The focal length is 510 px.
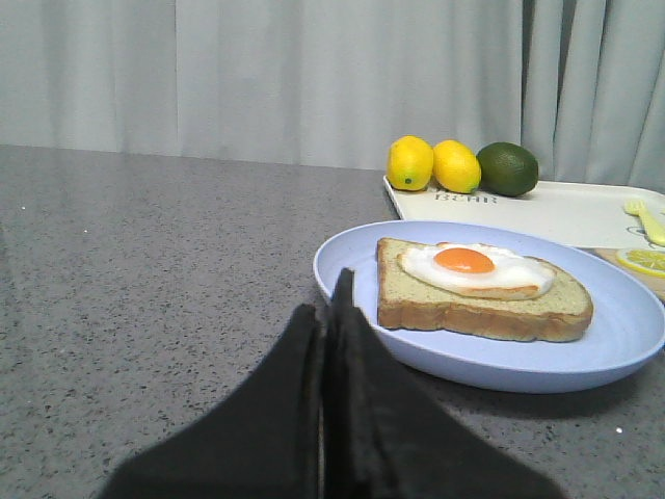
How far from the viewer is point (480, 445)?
0.220 ft

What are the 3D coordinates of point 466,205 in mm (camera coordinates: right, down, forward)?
(161, -26, 620)

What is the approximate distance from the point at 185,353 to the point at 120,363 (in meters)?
0.034

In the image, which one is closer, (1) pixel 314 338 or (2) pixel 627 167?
(1) pixel 314 338

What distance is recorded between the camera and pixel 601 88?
2.521ft

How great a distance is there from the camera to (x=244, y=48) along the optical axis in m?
0.728

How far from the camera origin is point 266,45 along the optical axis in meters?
0.727

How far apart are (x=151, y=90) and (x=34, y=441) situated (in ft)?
2.012

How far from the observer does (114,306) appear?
33.8 centimetres

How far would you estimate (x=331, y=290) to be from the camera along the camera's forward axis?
1.111 ft

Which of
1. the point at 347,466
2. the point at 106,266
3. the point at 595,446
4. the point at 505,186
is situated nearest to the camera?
the point at 347,466

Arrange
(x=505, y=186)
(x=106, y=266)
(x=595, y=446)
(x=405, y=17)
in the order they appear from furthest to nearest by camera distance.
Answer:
(x=405, y=17) → (x=505, y=186) → (x=106, y=266) → (x=595, y=446)

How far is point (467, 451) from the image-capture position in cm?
6.5

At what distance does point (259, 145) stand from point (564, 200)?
0.439 m

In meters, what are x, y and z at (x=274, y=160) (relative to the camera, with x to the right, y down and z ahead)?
(-0.091, -0.102, 0.787)

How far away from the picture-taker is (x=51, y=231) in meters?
0.458

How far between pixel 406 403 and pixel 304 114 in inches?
28.07

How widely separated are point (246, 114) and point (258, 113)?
0.017 meters

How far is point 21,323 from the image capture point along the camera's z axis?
31.2 centimetres

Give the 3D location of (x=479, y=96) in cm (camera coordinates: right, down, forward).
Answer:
(21.7, -19.4, 76.1)

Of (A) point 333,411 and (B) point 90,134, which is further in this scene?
(B) point 90,134

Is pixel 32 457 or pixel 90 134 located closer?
pixel 32 457

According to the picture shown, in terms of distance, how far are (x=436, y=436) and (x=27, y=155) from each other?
80.0 centimetres
